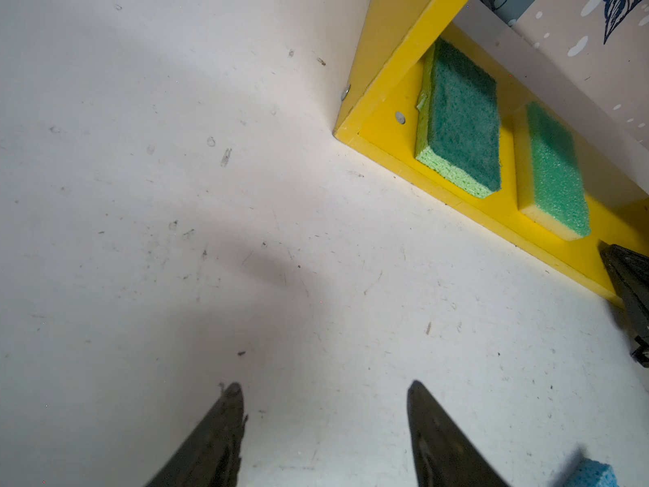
Operator: Test item: indicate whether the green sponge seen at [456, 146] is located left or right of the gripper.
A: right
B: left
Robot: A
Operator: Along the direction of approach, how far does the green sponge seen at [456, 146] lie ahead of the tips?
A: 0.137 metres
B: 0.087 metres
Robot: A
Operator: The blue sponge seen at [594, 470]: lateral and vertical shift needed to align the TCP?
A: 0.193 metres to the left and 0.139 metres down
B: 0.193 metres to the right and 0.139 metres up
C: 0.193 metres to the left and 0.139 metres up
D: 0.193 metres to the right and 0.139 metres down
Robot: D
